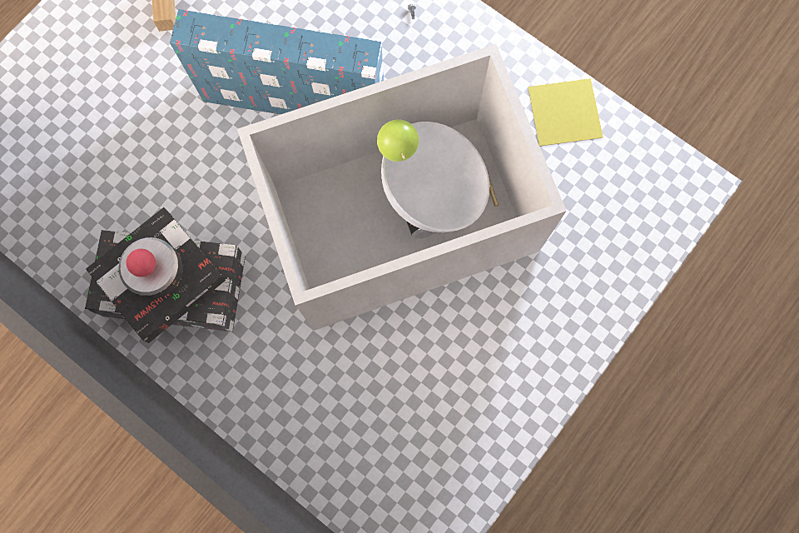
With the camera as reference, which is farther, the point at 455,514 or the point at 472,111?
the point at 472,111

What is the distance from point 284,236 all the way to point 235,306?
23.0 cm

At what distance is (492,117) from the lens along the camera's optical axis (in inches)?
47.84

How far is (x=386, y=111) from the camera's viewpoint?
1166mm

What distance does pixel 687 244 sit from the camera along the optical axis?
4.169 feet

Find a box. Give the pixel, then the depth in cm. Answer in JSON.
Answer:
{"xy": [170, 305], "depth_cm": 115.2}

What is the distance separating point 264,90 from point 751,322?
1284mm

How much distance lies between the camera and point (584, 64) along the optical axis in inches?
79.74

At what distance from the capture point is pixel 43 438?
5.977 ft

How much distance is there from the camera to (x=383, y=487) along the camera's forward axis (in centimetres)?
118.8

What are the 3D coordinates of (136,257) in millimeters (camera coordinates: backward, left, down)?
(-1091, 361, -12)

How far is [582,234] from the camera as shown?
127.6 cm

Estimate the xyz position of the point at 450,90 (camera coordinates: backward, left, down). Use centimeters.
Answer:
(-117.4, -7.6, -26.1)

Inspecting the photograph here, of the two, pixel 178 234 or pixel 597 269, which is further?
pixel 597 269

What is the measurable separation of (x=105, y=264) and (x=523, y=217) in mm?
612

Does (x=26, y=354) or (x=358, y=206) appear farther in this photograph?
(x=26, y=354)

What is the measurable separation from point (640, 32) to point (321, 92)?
1164mm

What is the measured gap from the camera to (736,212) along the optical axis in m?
1.933
